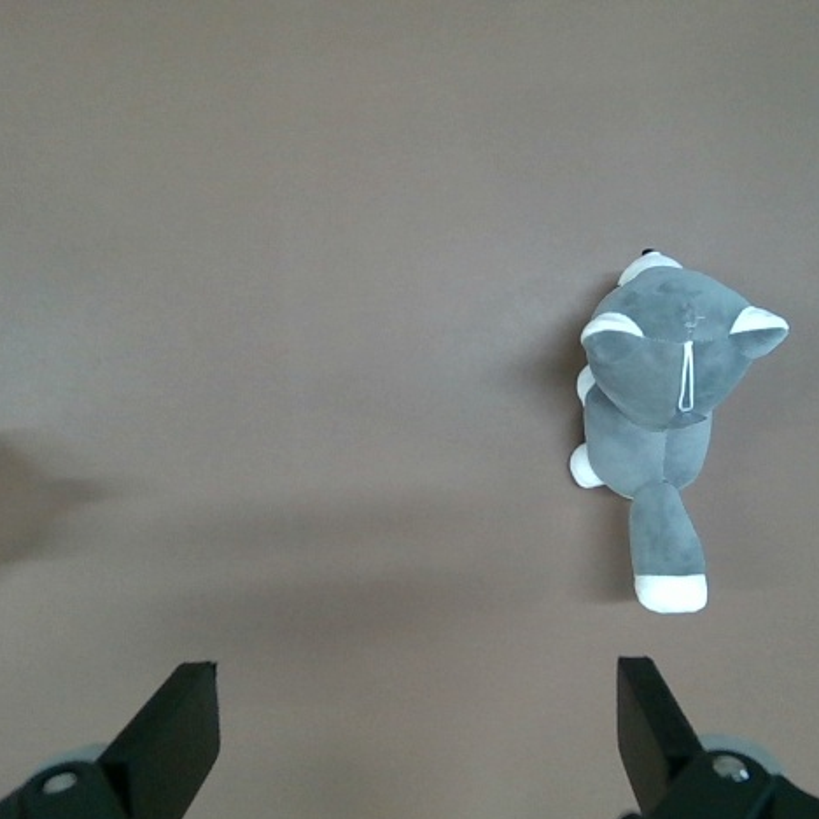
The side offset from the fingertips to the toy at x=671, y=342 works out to 0.152 m to the right.
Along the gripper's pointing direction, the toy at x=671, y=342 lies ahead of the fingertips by 0.298 m.
